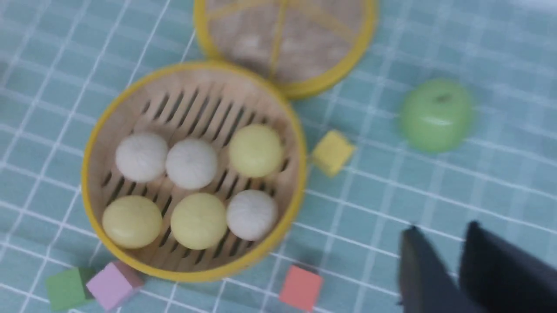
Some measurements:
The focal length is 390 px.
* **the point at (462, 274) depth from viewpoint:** 11.2 cm
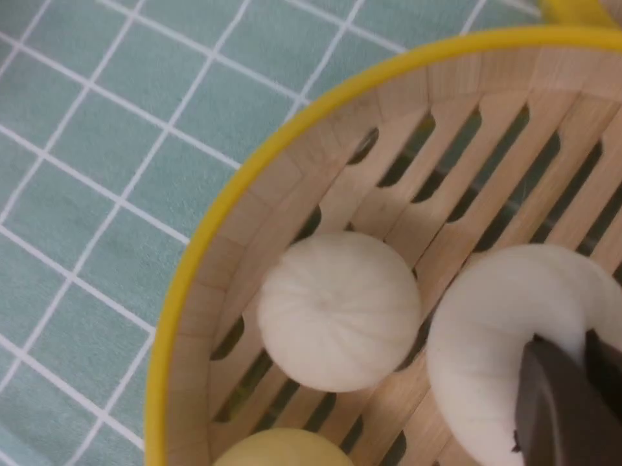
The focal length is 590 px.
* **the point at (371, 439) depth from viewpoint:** 19.8 cm
